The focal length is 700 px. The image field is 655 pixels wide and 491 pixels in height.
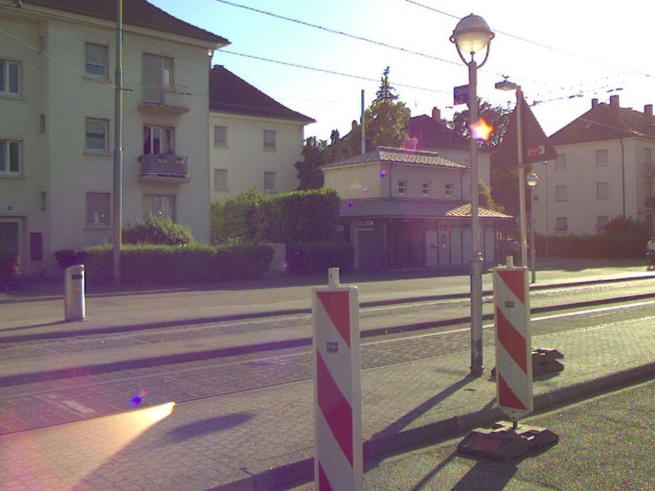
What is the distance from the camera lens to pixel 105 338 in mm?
11567

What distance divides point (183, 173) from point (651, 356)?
23.9 m

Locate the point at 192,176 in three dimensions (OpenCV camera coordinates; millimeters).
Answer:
(-5971, -2941, 30550)

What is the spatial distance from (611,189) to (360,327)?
57139mm

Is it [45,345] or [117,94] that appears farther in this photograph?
[117,94]

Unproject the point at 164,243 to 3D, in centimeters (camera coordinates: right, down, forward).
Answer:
(-585, -7, 2494)

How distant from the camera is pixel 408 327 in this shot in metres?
12.2

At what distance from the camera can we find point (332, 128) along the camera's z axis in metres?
47.1

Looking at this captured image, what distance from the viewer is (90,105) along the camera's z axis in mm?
27372

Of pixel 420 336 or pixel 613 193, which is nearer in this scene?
pixel 420 336

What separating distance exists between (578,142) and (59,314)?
5837cm

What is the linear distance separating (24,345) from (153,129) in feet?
64.4

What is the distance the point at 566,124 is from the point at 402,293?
5418 centimetres

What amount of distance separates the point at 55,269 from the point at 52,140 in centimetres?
476

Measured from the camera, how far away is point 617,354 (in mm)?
8365

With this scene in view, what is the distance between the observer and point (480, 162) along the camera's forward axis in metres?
7.53

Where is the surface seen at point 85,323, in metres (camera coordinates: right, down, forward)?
(-4.50, 1.39, 12.90)

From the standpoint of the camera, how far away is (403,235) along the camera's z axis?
114ft

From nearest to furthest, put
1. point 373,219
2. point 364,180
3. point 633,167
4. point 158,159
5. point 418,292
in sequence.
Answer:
point 418,292, point 158,159, point 373,219, point 364,180, point 633,167

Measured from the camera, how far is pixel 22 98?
85.8ft

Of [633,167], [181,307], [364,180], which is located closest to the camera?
[181,307]

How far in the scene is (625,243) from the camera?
52755 millimetres
